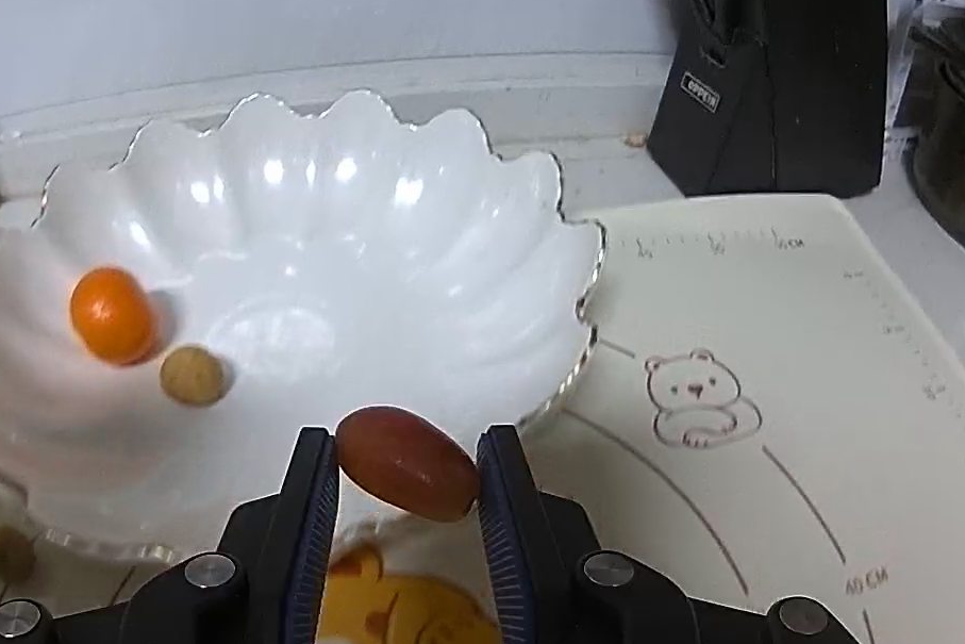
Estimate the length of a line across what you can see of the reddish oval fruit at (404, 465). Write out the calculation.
True size ≈ 1.7 cm
Edges: (384, 501), (430, 424)
Size in the image = √((430 − 384)² + (501 − 424)²) = 90 px
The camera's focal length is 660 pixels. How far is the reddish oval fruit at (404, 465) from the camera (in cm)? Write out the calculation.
Distance from the camera = focal length × true size / size in the image = 660 × 1.7 / 90 = 12.5 cm
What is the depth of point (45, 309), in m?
0.292
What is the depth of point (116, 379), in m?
0.286
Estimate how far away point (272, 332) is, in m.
0.315
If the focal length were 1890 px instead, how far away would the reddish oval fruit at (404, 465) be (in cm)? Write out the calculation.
Distance from the camera = focal length × true size / size in the image = 1890 × 1.7 / 90 = 35.7 cm
